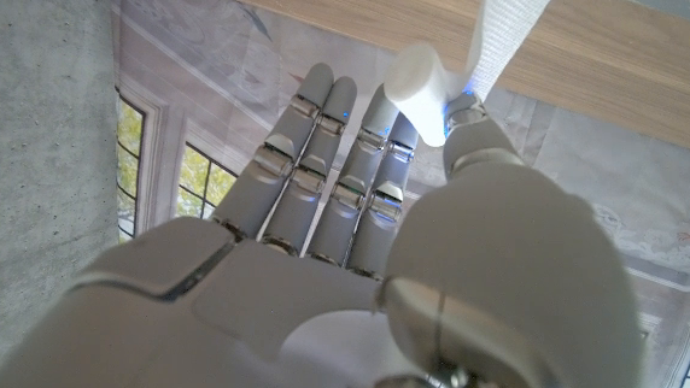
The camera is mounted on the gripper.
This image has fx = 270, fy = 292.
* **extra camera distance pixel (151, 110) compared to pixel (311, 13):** 7 centimetres.
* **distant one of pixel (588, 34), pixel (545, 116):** Pixel (545, 116).
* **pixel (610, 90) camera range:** 35 centimetres.
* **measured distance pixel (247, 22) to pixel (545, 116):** 52 centimetres.
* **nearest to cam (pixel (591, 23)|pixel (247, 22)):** Pixel (591, 23).
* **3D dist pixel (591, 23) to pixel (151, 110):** 60 centimetres.
